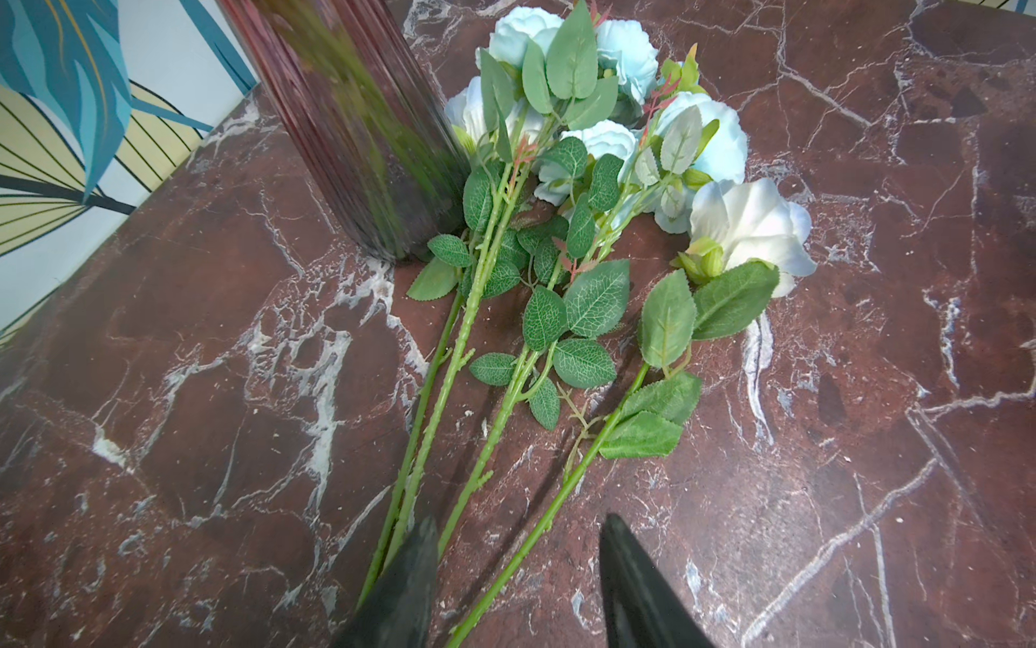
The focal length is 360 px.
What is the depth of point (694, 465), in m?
0.22
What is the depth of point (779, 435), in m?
0.22
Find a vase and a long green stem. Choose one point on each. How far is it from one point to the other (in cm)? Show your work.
Vase: at (350, 93), depth ≈ 17.7 cm
Long green stem: at (570, 484), depth ≈ 20.3 cm
Difference across the image ≈ 22.0 cm
Depth difference = 20.3 - 17.7 = 2.6 cm
Distance = √(difference across the image² + depth difference²) = √(22.0² + 2.6²) = 22.2 cm
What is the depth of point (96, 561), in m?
0.24
